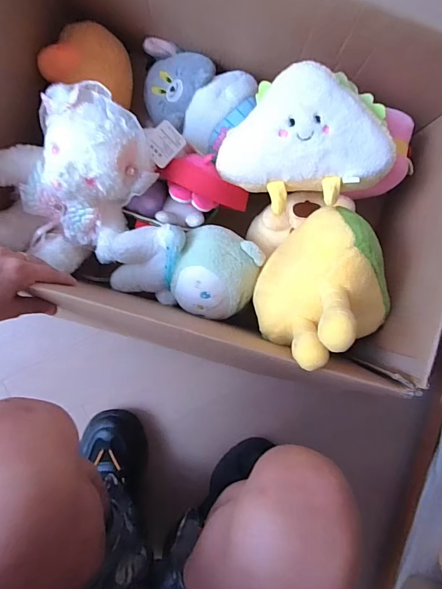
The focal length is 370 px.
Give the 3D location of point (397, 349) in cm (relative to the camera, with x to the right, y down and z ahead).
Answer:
(23.9, 7.2, 49.2)

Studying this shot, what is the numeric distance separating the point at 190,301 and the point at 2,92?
369 mm

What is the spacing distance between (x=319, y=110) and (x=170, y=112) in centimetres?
24.7

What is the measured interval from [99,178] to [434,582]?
80.2 cm

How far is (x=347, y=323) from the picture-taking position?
14.52 inches

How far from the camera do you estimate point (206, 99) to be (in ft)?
1.793

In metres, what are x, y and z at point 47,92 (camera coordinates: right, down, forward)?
(-0.211, -0.251, 0.457)

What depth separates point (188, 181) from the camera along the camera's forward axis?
0.498 meters

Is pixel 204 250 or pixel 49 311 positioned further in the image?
pixel 204 250

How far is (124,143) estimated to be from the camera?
0.436 metres

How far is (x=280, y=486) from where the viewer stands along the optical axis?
26.5cm

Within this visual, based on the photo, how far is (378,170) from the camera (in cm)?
44.2

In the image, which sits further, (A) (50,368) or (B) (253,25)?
(A) (50,368)

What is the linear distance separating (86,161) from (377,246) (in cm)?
35.7

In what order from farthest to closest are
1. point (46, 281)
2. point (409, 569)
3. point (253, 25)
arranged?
point (409, 569) > point (253, 25) > point (46, 281)

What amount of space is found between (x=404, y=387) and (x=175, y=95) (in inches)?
20.65

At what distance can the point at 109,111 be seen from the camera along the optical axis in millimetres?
434

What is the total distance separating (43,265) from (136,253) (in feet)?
0.406

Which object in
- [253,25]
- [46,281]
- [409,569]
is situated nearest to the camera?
[46,281]

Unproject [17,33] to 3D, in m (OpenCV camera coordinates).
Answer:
(-0.263, -0.340, 0.484)

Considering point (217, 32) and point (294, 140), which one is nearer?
point (294, 140)

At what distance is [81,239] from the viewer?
1.718 ft

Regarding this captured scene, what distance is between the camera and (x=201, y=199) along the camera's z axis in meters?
0.509
